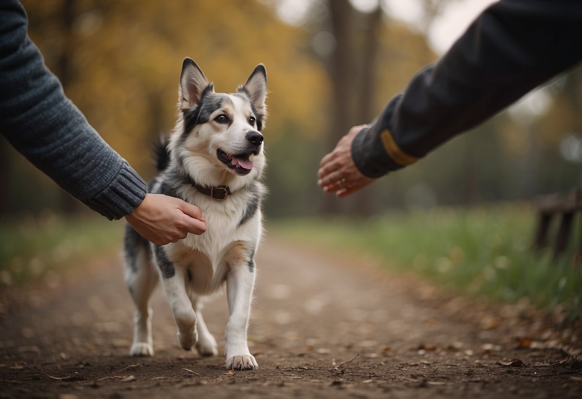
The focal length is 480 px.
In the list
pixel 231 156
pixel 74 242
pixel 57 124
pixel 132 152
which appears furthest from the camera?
pixel 132 152

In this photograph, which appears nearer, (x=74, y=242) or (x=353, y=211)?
(x=74, y=242)

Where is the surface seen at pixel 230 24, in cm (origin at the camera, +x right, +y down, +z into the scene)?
(-186, -534, 1475)

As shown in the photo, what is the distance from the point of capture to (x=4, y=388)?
1.98 m

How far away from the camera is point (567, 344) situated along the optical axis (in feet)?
10.9

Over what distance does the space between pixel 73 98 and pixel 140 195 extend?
33.7 feet

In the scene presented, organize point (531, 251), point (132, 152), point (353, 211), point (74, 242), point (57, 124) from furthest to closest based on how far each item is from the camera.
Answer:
point (132, 152) > point (353, 211) > point (74, 242) > point (531, 251) > point (57, 124)

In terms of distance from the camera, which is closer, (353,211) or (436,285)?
(436,285)

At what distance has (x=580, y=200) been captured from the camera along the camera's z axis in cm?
480

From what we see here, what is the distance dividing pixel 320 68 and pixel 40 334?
18.0 meters

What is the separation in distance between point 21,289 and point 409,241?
20.0 ft

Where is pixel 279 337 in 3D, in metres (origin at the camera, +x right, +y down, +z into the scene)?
(-0.10, 1.20, 4.19)

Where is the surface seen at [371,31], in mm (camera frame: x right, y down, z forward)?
(2390, -5002, 14414)

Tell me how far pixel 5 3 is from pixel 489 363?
9.98 ft

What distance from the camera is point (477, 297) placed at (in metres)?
5.25

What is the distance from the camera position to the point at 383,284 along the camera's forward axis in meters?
7.31

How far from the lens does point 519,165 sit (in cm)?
4131

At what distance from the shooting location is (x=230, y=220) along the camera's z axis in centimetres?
299

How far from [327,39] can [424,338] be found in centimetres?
2316

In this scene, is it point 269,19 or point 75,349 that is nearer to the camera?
point 75,349

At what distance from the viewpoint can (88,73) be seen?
1133cm

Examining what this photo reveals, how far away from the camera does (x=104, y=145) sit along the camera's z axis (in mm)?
2312

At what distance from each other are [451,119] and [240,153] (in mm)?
1348
